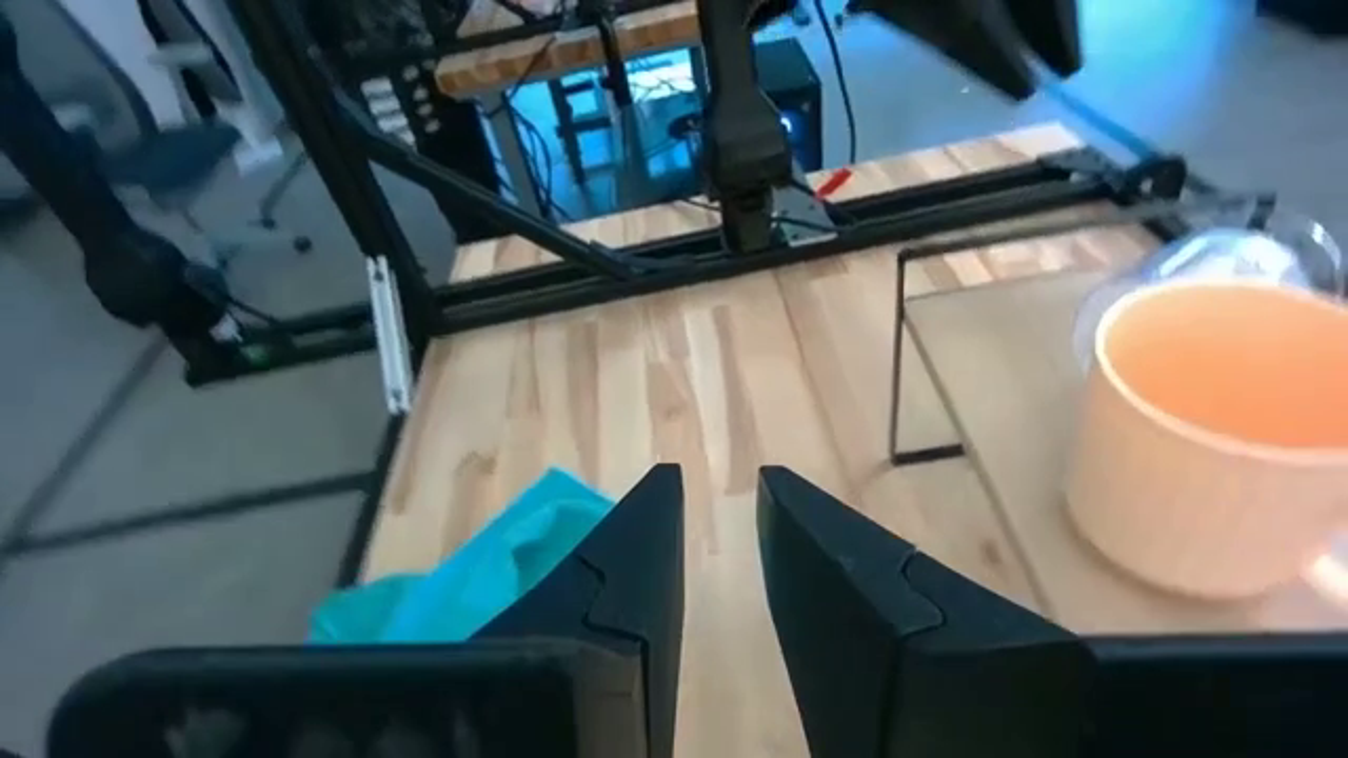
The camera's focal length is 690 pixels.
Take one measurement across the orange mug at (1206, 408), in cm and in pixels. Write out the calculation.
Real size ≈ 11.2 cm
Endpoints: (1206, 283), (1206, 596)
Apparent size = 596 − 283 = 313 px
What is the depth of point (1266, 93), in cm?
245.7
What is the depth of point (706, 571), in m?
0.470
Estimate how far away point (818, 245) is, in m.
0.711
